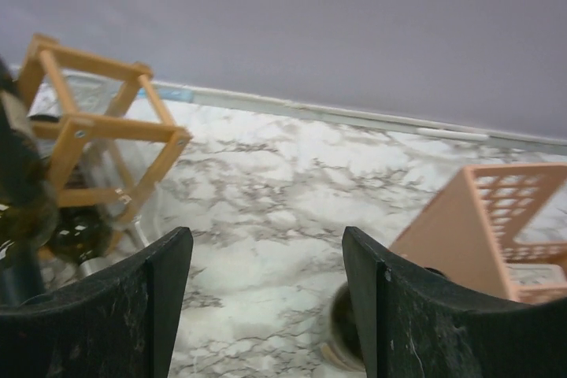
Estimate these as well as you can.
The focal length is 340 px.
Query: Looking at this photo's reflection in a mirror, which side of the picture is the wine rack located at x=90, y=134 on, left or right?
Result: Right
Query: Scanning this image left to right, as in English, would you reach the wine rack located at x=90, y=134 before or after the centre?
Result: Before
